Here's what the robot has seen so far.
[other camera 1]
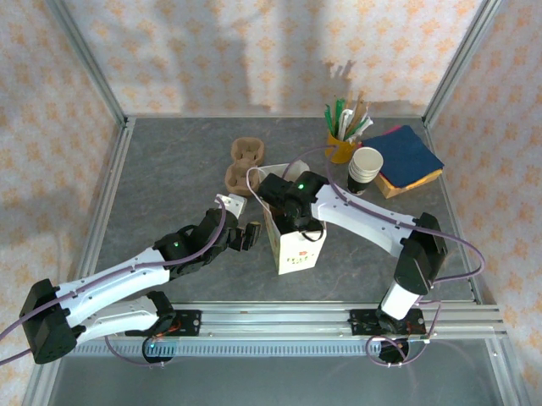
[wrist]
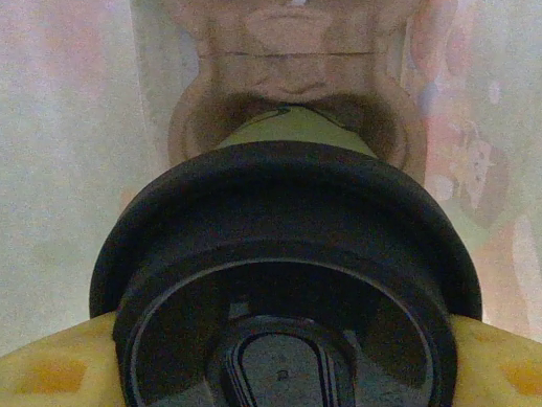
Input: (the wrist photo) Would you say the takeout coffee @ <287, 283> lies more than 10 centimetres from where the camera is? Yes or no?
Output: No
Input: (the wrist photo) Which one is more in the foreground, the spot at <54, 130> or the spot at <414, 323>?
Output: Comparing how far the spot at <54, 130> and the spot at <414, 323> are from the camera, the nearer is the spot at <414, 323>.
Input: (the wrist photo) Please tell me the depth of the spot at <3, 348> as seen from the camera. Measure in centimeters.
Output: The distance between the lens and the spot at <3, 348> is 27.5 centimetres.
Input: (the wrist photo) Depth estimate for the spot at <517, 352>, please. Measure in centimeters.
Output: The spot at <517, 352> appears at a camera distance of 7.1 centimetres.
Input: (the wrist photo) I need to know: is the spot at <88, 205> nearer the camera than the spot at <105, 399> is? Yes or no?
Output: No
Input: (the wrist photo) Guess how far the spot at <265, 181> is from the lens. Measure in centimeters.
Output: The range from the camera to the spot at <265, 181> is 8.4 centimetres.
